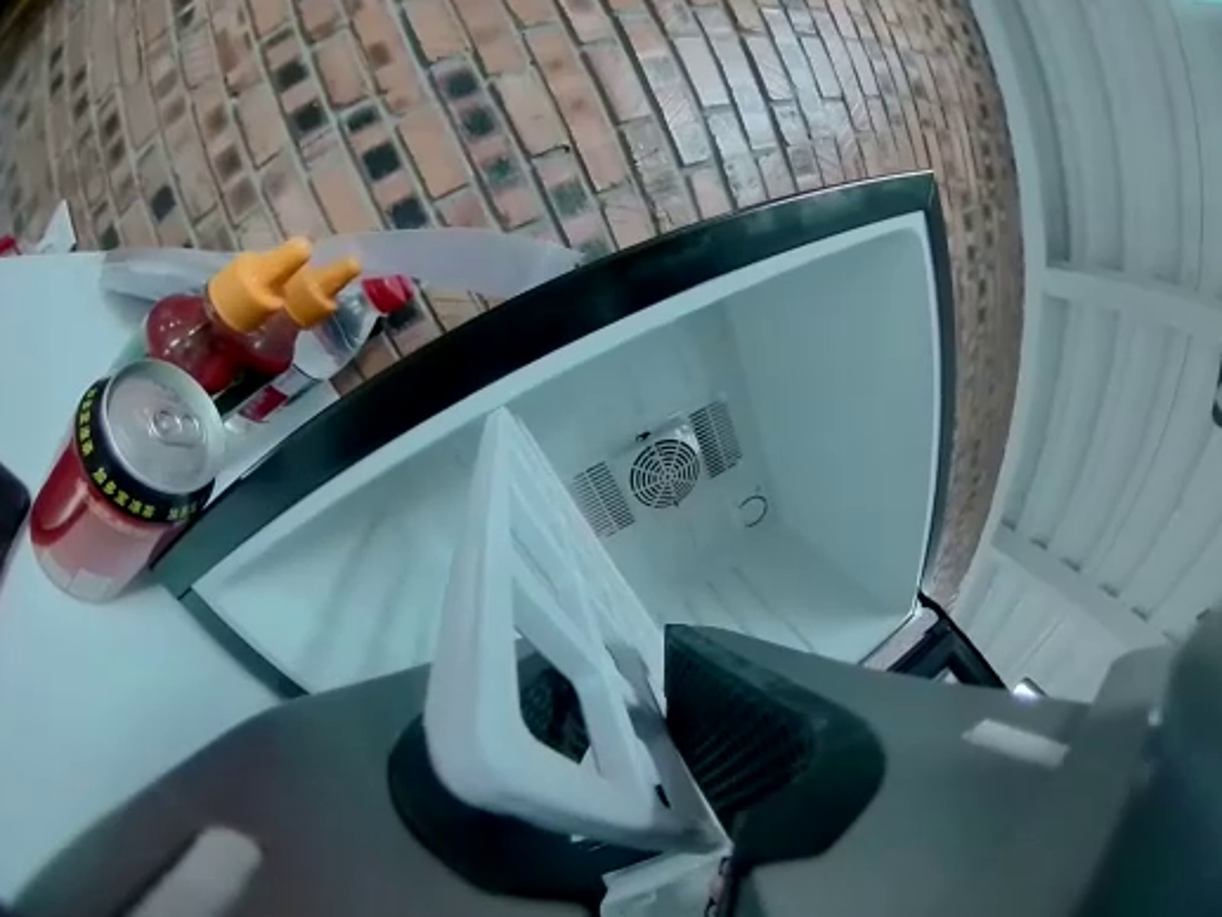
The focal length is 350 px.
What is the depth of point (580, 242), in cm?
39.8
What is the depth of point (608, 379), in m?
0.333
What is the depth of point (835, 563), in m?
0.382
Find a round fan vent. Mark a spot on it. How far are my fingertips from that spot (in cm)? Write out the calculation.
Where the fingertips would meet: at (647, 624), depth ≈ 11.0 cm
Round fan vent: at (667, 469), depth ≈ 37.9 cm
Forward = object depth - fingertip depth = 37.9 - 11.0 = 26.9 cm
Right of the fingertips ≈ 4.0 cm
Down from the fingertips ≈ -4.4 cm
Straight-line distance = sqrt(forward^2 + right^2 + down^2) = sqrt(26.9^2 + 4.0^2 + (-4.4)^2) = 27.5 cm
